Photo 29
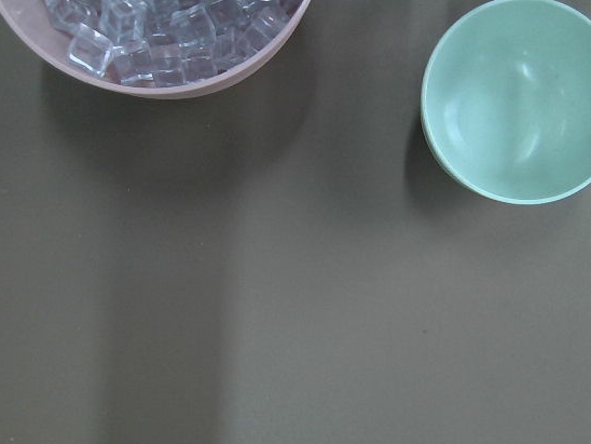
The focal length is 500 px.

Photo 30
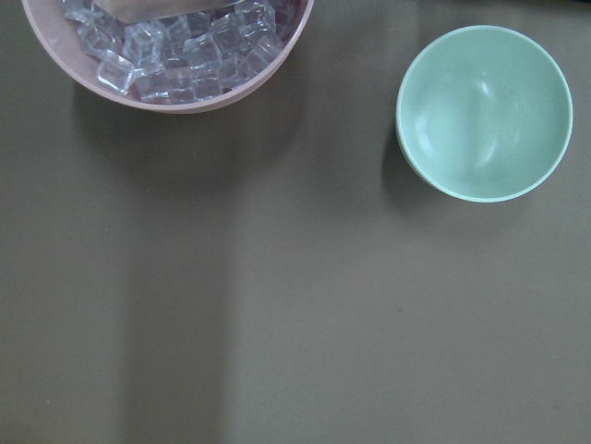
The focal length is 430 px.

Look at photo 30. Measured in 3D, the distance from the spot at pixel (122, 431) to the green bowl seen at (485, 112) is 41.9 centimeters.
